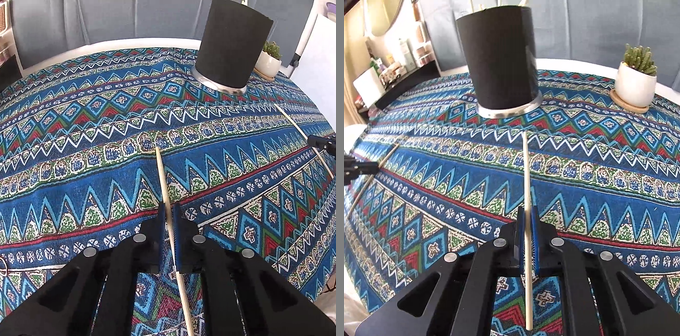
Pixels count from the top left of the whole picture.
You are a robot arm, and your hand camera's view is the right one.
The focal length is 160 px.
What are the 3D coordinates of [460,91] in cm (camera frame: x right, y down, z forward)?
(-12.7, -18.1, 33.8)

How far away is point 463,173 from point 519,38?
0.179 metres

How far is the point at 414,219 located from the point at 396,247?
4.4 cm

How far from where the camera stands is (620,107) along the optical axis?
213mm

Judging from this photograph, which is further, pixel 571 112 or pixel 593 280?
pixel 571 112

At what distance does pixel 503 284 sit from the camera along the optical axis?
0.100 metres

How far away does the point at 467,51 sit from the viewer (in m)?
0.169

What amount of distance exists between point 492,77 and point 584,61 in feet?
1.138

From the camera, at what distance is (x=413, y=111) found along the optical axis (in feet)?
1.106

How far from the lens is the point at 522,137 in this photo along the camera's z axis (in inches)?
7.66

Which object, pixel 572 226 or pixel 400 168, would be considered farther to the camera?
pixel 400 168

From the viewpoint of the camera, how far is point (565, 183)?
14.8 centimetres

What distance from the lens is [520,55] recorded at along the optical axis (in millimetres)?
168

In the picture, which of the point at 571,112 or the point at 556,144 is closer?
the point at 556,144

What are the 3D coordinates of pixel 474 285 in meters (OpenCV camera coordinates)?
(-0.016, 0.046, 0.049)

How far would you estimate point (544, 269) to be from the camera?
63 millimetres

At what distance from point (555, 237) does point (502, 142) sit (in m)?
0.138
